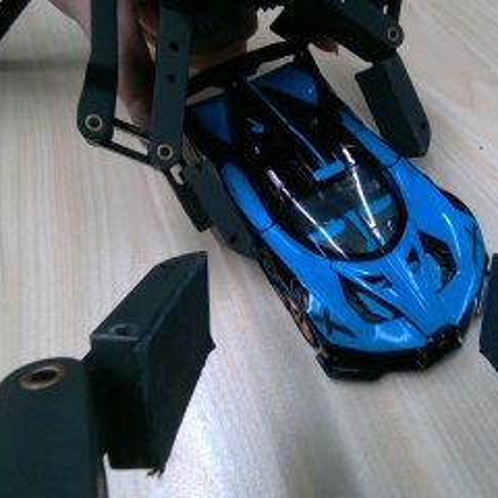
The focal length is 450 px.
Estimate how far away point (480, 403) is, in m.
0.135
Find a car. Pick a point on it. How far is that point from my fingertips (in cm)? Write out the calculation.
Where the fingertips would meet: at (338, 275), depth ≈ 11.2 cm
Car: at (372, 254), depth ≈ 14.5 cm
Ahead = object depth - fingertip depth = 14.5 - 11.2 = 3.3 cm
Right of the fingertips ≈ 1.4 cm
Down from the fingertips ≈ -0.5 cm
Straight-line distance = √(ahead² + right² + down²) = √(3.3² + 1.4² + (-0.5)²) = 3.6 cm
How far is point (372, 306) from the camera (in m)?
0.140
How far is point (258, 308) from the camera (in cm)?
16.3
